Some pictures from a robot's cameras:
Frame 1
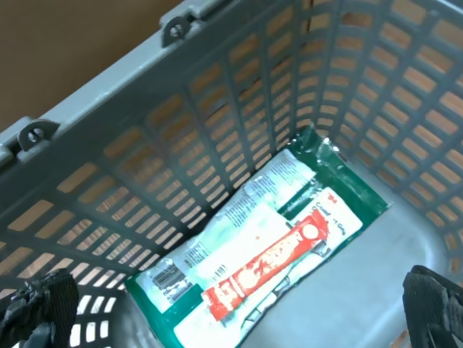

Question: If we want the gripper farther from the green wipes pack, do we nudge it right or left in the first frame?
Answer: left

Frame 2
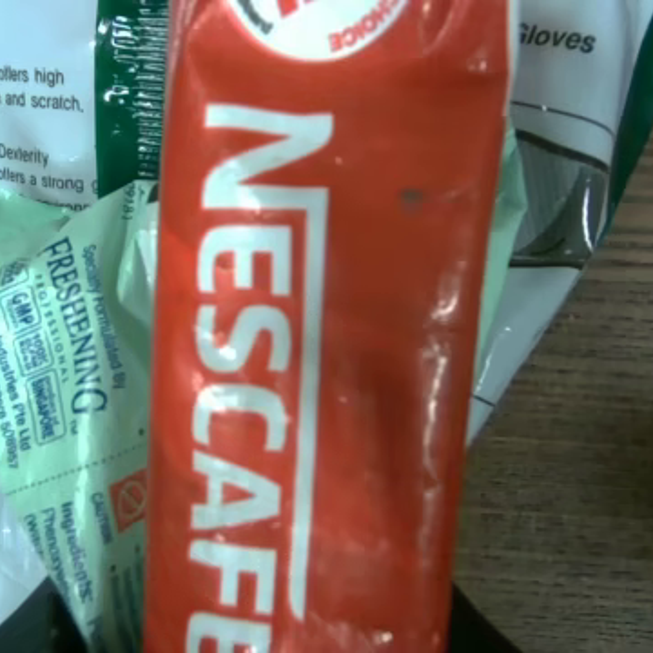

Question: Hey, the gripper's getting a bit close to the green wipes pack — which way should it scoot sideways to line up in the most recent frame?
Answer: left

